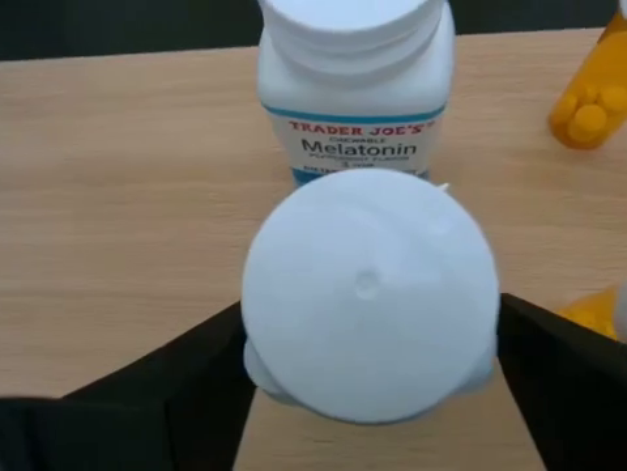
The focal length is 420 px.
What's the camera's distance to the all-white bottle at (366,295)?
63 mm
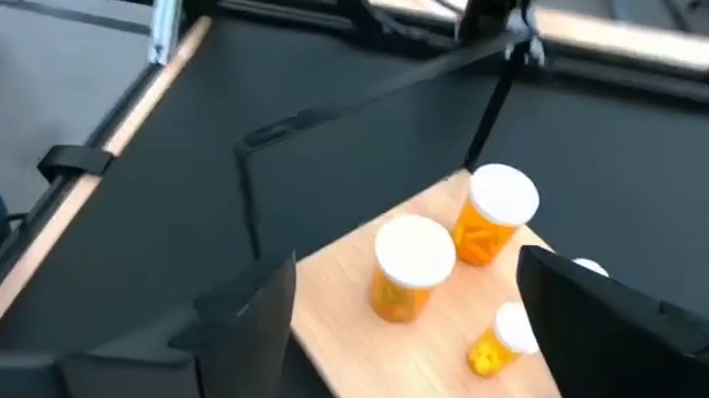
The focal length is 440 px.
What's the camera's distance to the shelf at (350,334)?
280 mm
